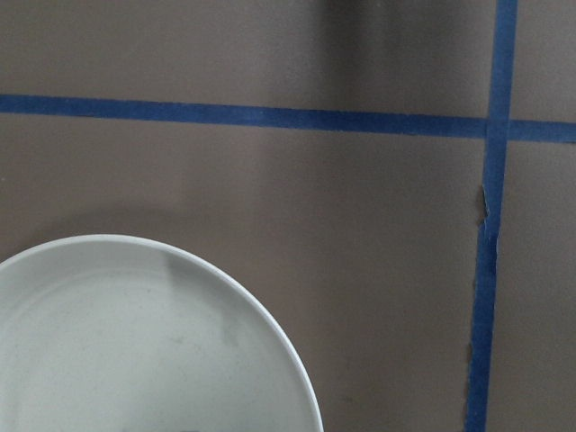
Question: Guess how far the point at column 157, row 42 is from the lens.
Answer: It's roughly 8.5 inches from the lens.

Question: Guess how far the point at column 136, row 94 is from the lens.
Answer: It's roughly 8.5 inches from the lens.

Question: Guess how far the point at column 313, row 363 is from the lens.
Answer: It's roughly 8.4 inches from the lens.

Question: Guess how far the point at column 268, row 98 is from the lens.
Answer: It's roughly 8.3 inches from the lens.

Question: Guess how far the point at column 284, row 245 is from the lens.
Answer: It's roughly 8.4 inches from the lens.

Question: Guess how far the point at column 301, row 186 is from the lens.
Answer: It's roughly 8.3 inches from the lens.

Question: Need depth of the point at column 343, row 357 from the camera.
Answer: Somewhere near 8.3 inches.

